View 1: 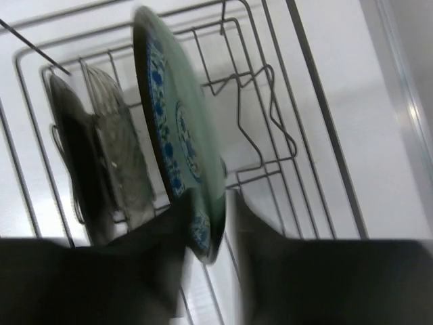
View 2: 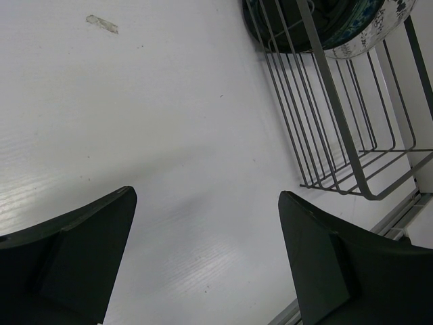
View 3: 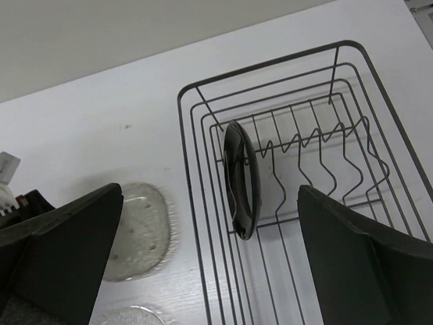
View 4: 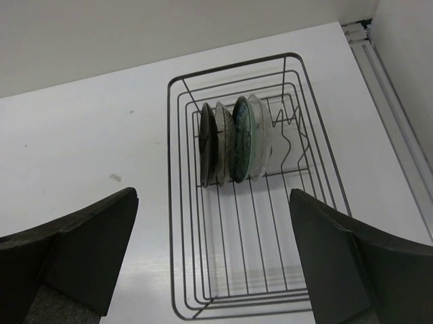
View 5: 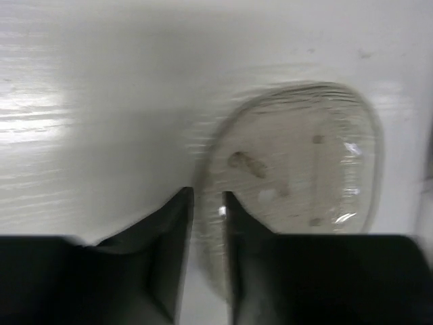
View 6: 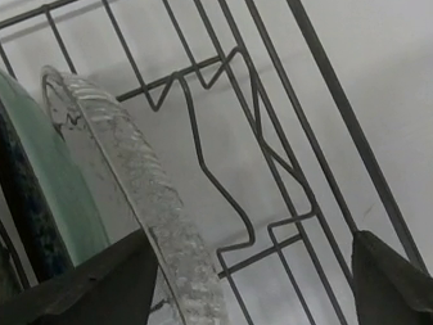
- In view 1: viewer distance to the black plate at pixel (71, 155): 15 centimeters.
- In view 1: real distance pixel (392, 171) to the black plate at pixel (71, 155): 33 centimeters.
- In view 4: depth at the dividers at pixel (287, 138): 53 centimeters.
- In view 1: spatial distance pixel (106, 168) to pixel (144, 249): 12 centimeters.
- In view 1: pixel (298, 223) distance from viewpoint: 30 centimeters.
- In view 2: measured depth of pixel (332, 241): 8 centimeters.
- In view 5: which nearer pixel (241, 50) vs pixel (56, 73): Pixel (56, 73).
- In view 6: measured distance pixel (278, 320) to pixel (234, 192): 8 centimeters.
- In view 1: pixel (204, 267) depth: 29 centimeters.
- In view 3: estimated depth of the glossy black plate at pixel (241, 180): 37 centimeters.
